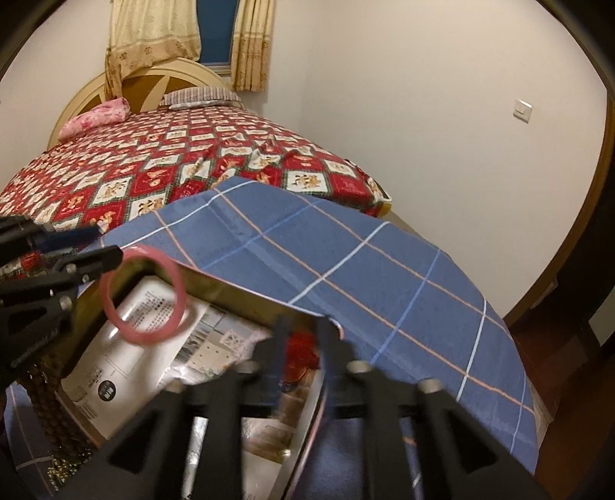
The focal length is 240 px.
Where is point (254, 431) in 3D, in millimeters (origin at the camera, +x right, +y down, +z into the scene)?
(-31, 115, 128)

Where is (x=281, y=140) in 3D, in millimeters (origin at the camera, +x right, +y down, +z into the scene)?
(-56, -372, 654)

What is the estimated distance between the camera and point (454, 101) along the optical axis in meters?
0.814

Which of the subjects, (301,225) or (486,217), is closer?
(301,225)

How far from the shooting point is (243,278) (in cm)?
23.5

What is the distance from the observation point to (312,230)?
29.8 centimetres

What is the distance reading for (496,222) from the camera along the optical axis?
84.2 centimetres

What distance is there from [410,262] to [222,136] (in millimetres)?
689

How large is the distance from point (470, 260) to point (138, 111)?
2.683m

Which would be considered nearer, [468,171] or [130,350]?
[130,350]

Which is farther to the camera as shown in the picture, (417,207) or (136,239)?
(417,207)

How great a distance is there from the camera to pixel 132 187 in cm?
34.0

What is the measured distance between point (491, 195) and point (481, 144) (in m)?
0.261

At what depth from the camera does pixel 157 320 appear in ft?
0.588

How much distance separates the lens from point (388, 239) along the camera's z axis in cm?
31.2

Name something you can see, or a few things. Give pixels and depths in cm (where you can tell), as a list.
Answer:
- pink bangle (145, 295)
- pink pillow (98, 117)
- striped pillow (200, 97): 134.2 cm
- blue plaid cloth (346, 253): 28.0 cm
- open tin (238, 289): 16.7 cm
- white packet (127, 346): 15.3 cm

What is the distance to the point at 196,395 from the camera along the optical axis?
0.223 ft

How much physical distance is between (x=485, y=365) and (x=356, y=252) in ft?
0.684
